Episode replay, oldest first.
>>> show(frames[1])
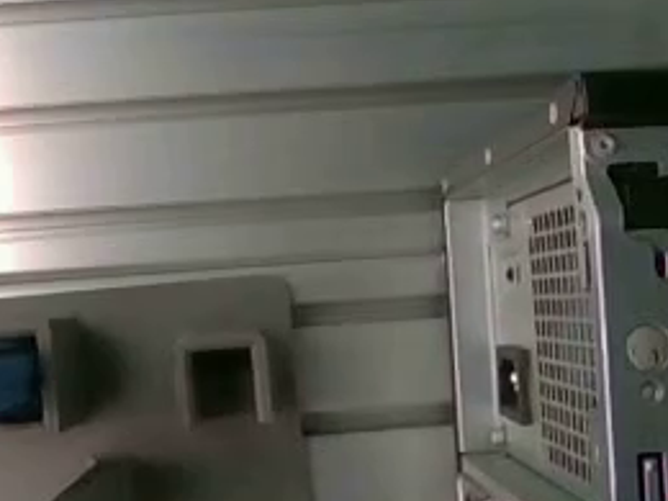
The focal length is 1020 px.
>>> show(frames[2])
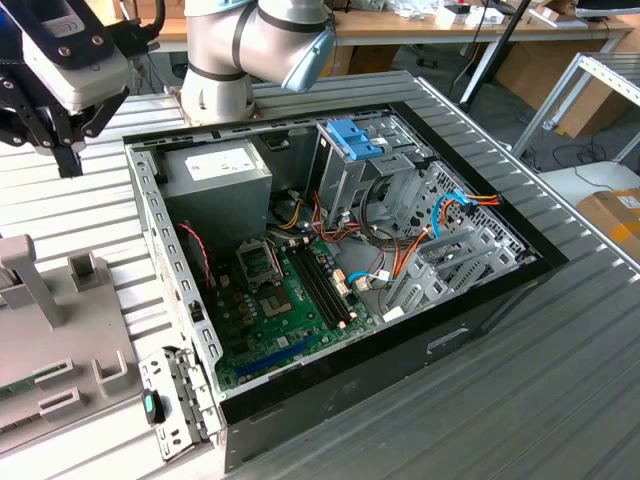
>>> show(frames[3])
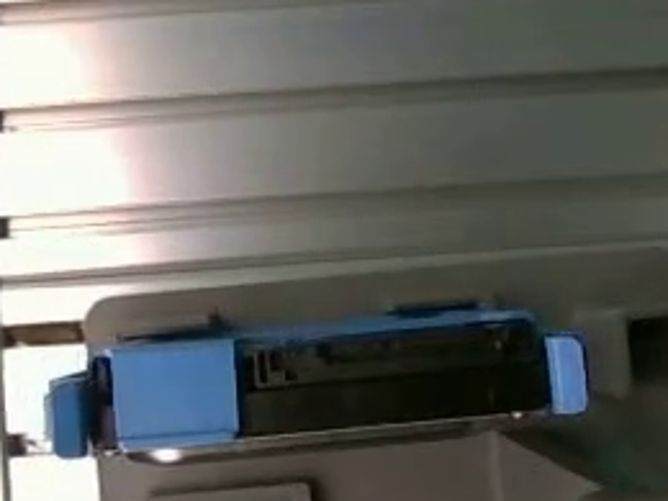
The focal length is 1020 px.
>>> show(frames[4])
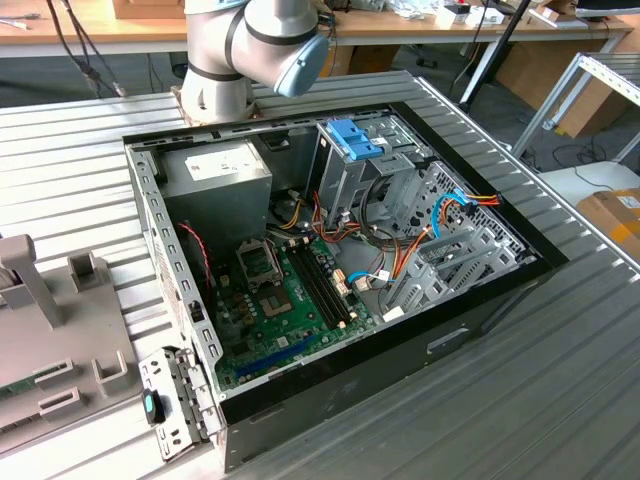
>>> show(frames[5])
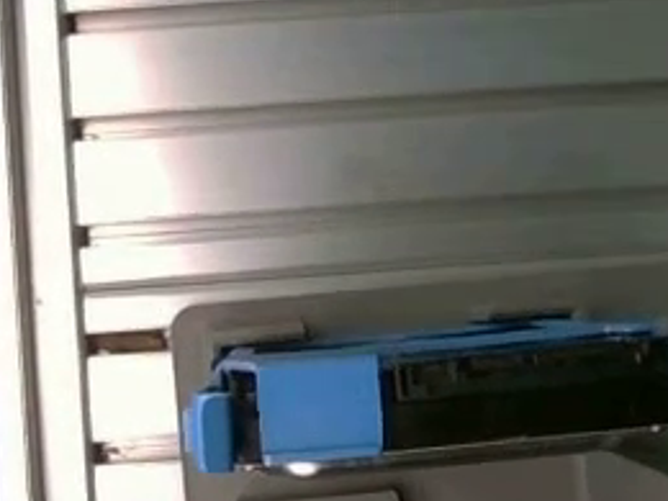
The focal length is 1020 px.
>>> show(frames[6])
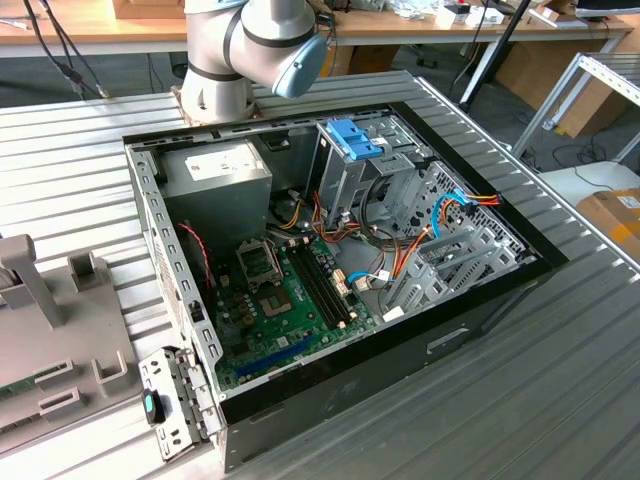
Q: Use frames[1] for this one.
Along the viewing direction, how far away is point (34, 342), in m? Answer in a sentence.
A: It's roughly 0.327 m from the lens.
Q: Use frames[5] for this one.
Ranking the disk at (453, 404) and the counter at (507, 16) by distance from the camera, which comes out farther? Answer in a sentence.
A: My answer is the counter.
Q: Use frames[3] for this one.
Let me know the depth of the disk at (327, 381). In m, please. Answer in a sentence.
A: It's about 0.218 m away.
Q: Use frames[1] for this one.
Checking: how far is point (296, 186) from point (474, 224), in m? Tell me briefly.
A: Estimated: 0.066 m.
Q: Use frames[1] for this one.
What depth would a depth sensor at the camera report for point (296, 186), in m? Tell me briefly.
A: Approximately 0.374 m.
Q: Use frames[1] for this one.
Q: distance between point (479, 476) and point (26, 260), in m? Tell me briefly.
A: Somewhere around 0.177 m.
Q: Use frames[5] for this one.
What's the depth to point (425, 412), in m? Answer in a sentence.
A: Point (425, 412) sits about 0.219 m away.
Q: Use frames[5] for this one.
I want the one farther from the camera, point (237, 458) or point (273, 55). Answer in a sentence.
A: Point (273, 55), it's more distant.
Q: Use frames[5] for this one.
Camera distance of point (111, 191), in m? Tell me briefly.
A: Maybe 0.370 m.
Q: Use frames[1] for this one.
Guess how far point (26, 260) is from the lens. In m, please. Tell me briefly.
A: Around 0.367 m.
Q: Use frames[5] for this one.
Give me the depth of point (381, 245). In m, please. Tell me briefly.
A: Depth: 0.374 m.
